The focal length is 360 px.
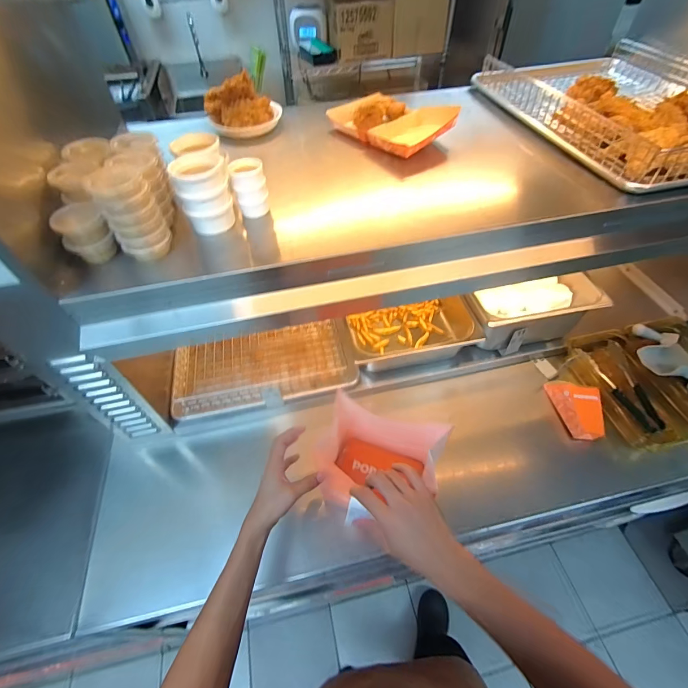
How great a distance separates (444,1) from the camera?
171.9cm

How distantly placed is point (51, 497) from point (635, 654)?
192.0 centimetres

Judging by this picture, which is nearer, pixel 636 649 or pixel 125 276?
pixel 125 276

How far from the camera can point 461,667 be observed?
26.33 inches

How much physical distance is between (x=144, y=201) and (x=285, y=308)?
255 mm

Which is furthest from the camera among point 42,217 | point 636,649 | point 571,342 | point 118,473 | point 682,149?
point 636,649

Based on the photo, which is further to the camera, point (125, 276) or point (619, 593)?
point (619, 593)

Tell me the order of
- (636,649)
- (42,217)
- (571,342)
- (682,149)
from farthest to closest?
(636,649) > (571,342) > (682,149) > (42,217)

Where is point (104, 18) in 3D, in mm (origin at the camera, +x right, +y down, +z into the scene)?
(-1099, -1490, 1646)

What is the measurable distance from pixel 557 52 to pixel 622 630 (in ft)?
8.604

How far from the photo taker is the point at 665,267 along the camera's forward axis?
1.046 metres

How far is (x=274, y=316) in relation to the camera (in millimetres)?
624

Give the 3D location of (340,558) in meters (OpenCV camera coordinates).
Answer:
(-0.007, 0.502, 0.841)

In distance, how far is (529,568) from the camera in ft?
4.515

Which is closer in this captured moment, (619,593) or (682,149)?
(682,149)

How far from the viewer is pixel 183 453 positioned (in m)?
0.892

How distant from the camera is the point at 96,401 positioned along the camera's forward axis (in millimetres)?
676

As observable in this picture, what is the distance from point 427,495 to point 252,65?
242.1 cm

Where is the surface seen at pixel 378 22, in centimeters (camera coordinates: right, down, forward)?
(16.9, -158.4, 177.2)

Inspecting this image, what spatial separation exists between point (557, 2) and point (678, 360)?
1.801 metres

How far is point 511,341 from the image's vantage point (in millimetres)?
886

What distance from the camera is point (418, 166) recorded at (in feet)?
2.524

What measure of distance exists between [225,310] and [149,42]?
228.8 centimetres
